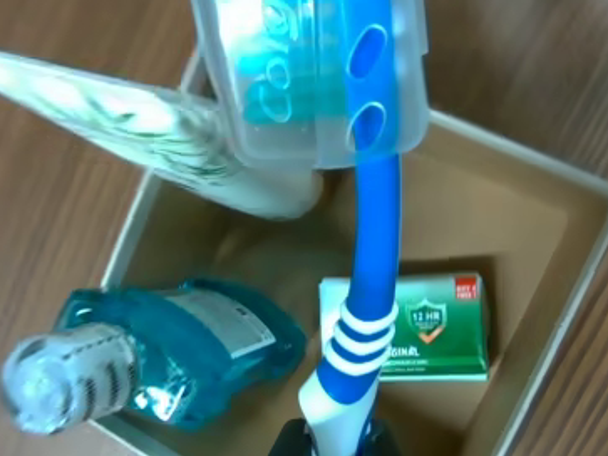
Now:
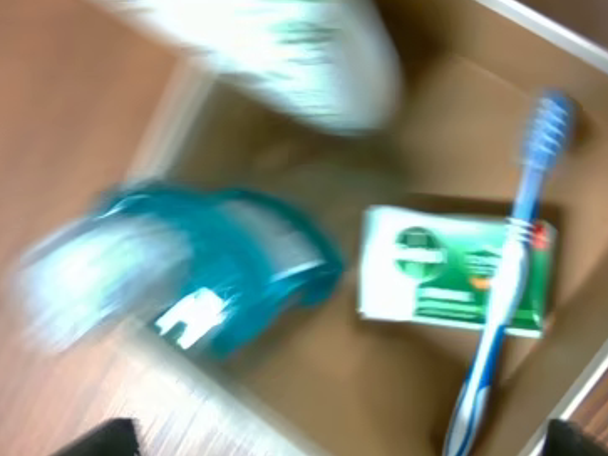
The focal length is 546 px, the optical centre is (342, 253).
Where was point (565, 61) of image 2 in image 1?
[457, 140]
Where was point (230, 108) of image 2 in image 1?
[179, 210]
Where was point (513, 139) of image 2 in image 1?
[439, 204]
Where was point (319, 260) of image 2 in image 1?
[272, 338]
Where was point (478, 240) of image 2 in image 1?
[420, 298]
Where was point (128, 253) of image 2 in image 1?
[88, 358]
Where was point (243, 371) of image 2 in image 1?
[218, 447]
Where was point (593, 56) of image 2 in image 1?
[475, 135]
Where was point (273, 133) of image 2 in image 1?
[225, 223]
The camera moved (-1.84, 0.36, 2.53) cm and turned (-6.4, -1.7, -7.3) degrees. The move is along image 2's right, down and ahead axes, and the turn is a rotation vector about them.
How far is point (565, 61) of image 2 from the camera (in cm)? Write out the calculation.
Match in image 1: (457, 140)
Lens distortion: small
With the camera's turn undone = (457, 140) rotated by (6.4, 1.7, 7.3) degrees = (495, 91)
Shift in x = 495 − 565 = -70 px
Pixels from centre = 495 − 342 = 153 px
Depth = (focal length × move right − pixels from centre × move ahead) / shift = (546 × (-1.84) − 153 × 2.53) / (-70) = (-1004.64 − 387.09) / (-70) = -1391.73 / (-70) = 19.9 cm
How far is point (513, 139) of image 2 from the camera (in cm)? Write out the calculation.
Match in image 1: (439, 204)
Lens distortion: small
With the camera's turn undone = (439, 204) rotated by (6.4, 1.7, 7.3) degrees = (467, 155)
Shift in x = 467 − 513 = -46 px
Pixels from centre = 467 − 342 = 125 px
Depth = (focal length × move right − pixels from centre × move ahead) / shift = (546 × (-1.84) − 125 × 2.53) / (-46) = (-1004.64 − 316.25) / (-46) = -1320.89 / (-46) = 28.7 cm
